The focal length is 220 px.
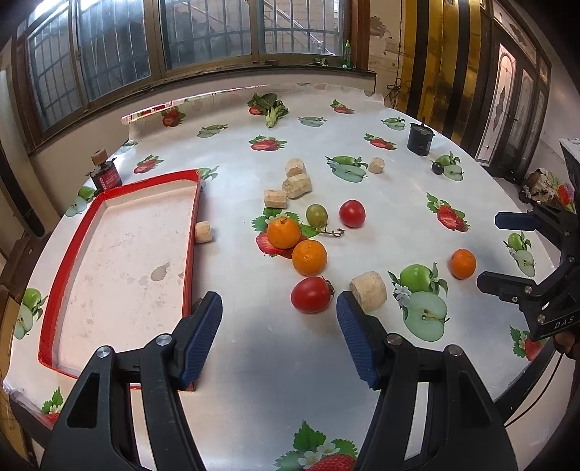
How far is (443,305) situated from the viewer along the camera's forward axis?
0.185 meters

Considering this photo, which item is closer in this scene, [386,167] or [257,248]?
[257,248]

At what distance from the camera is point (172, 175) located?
1.034 ft

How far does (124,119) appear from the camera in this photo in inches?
17.74

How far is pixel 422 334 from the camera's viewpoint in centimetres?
16.8

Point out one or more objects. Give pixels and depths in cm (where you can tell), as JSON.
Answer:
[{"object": "green tomato", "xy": [316, 215], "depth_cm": 25.4}, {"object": "bench", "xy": [254, 362], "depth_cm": 16.3}, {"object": "cork-like cylinder", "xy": [369, 291], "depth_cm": 17.3}, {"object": "red tomato", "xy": [352, 213], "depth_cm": 25.2}, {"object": "red tray", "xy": [54, 290]}]

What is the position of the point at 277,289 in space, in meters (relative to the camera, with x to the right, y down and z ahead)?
(-0.001, 0.050, 0.212)

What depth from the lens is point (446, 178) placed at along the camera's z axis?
0.356 m

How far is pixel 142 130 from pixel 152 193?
397mm

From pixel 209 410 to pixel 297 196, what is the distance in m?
0.268

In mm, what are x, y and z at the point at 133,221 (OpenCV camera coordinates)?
(-217, -25, 284)

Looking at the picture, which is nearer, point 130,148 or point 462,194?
point 462,194

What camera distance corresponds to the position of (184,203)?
0.305m

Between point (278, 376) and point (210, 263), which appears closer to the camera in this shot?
point (278, 376)

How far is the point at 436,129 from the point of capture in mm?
1063

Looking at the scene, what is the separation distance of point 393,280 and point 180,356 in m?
0.213

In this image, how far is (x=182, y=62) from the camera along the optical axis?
3.425 ft

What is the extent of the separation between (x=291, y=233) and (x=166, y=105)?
1.768 ft
